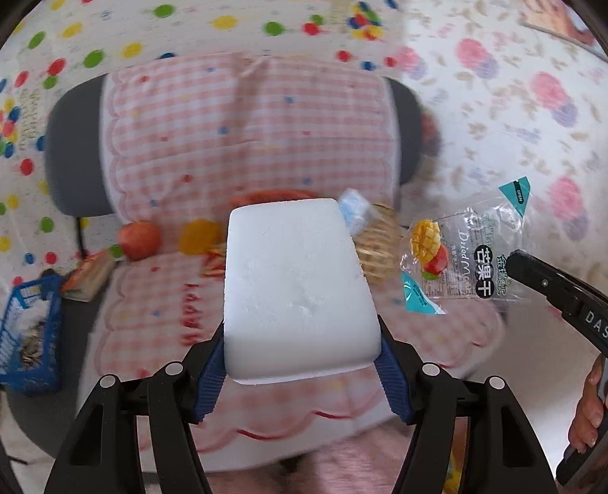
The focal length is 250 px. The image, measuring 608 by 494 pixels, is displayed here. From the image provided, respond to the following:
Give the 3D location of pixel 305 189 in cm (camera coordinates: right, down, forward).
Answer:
(0.2, -11.2, 46.9)

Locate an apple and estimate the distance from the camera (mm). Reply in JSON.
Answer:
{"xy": [139, 240], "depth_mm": 349}

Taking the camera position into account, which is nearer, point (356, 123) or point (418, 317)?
point (418, 317)

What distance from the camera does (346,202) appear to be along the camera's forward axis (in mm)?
391

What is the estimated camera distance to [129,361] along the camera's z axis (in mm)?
197

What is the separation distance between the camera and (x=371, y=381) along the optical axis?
218 millimetres

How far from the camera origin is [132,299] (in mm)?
278

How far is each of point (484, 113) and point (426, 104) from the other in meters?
0.20

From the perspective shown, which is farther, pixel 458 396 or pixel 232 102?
pixel 232 102

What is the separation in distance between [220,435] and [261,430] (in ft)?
0.12

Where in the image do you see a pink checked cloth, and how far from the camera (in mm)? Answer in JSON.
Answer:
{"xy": [236, 139], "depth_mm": 373}

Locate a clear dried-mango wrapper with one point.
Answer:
[462, 258]

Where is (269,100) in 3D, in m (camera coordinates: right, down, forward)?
(-0.060, -0.259, 0.374)

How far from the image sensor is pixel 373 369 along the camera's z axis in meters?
0.23

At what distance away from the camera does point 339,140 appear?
44.6 centimetres

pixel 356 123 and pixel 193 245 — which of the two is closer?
pixel 193 245

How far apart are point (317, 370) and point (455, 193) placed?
0.73 m

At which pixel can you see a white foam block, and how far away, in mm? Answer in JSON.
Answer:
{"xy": [295, 290], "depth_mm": 109}

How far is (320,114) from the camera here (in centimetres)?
41.7

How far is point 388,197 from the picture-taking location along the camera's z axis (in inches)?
21.21

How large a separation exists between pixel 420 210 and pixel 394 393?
0.80m
